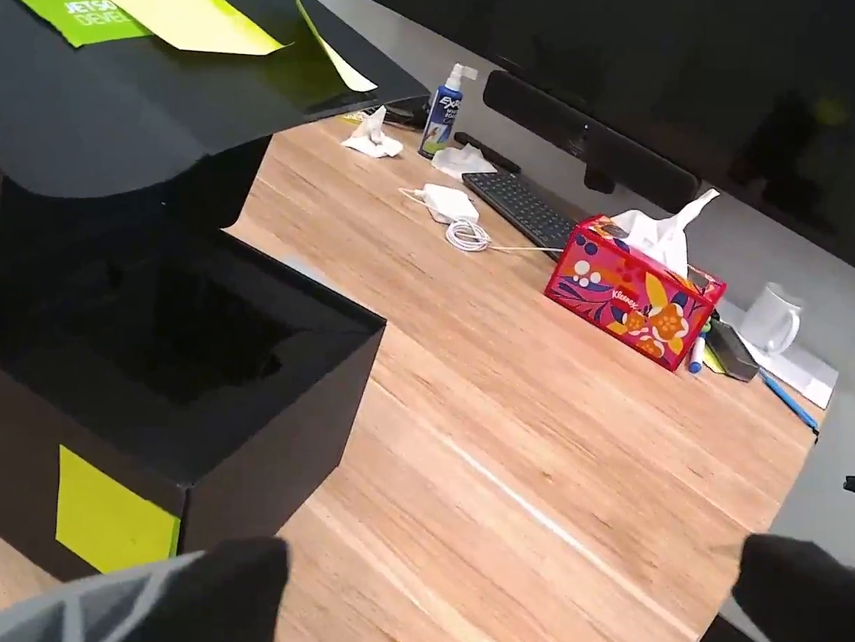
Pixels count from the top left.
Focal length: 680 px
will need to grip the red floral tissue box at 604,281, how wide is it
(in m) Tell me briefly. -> I'd say 0.122 m.
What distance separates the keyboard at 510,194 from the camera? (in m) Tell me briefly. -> Roughly 1.301 m.
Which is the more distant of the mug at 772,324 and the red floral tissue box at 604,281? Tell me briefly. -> Farther: the mug
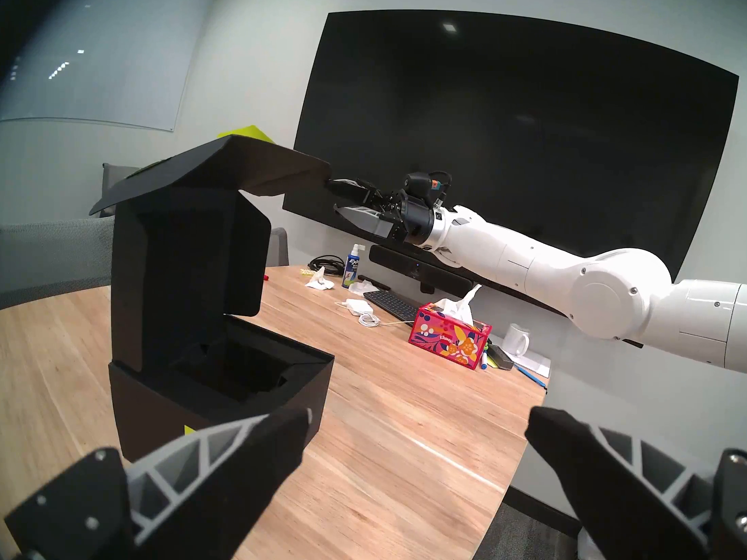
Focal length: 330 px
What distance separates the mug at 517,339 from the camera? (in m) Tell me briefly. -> Roughly 1.200 m.
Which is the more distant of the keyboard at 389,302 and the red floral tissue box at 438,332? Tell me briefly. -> Farther: the keyboard
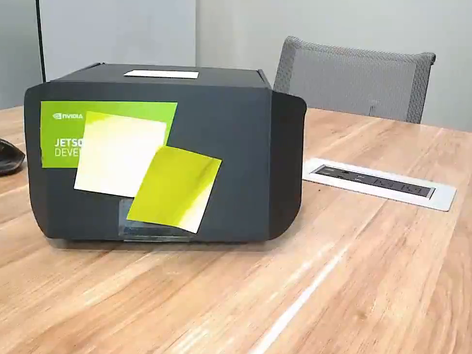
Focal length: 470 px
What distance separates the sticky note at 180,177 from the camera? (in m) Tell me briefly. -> Roughly 0.453 m.
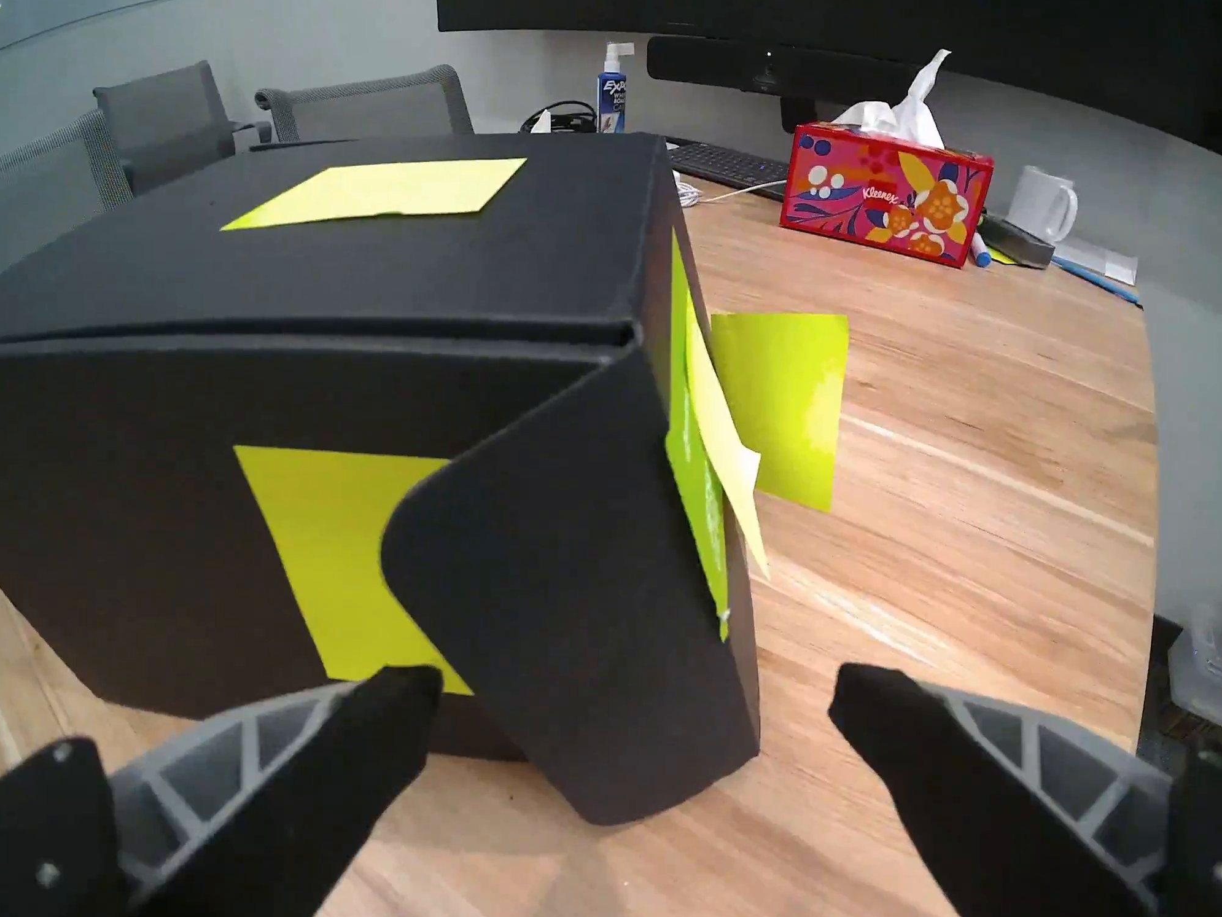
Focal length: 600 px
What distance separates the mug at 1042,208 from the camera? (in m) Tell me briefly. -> Roughly 0.769 m.
